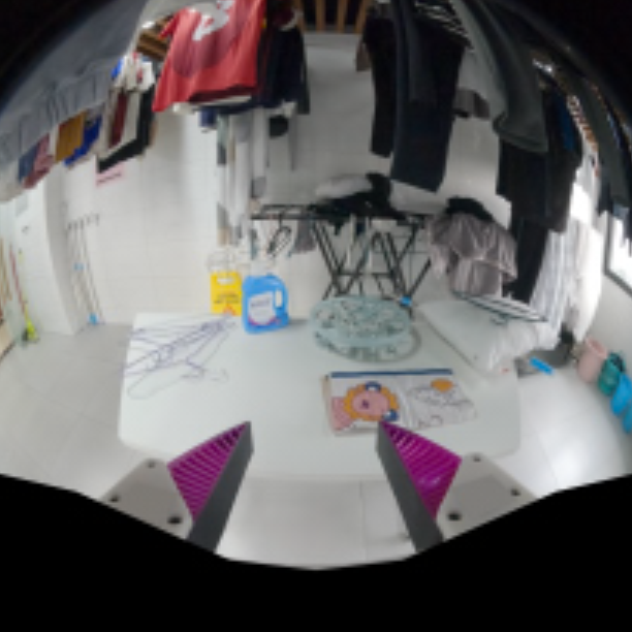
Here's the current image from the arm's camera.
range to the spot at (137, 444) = 17.1 in.
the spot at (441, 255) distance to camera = 49.1 in.
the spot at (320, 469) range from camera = 17.2 in.
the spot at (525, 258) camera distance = 49.4 in.
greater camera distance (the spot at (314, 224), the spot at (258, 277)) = The spot at (314, 224).
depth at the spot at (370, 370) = 28.0 in.
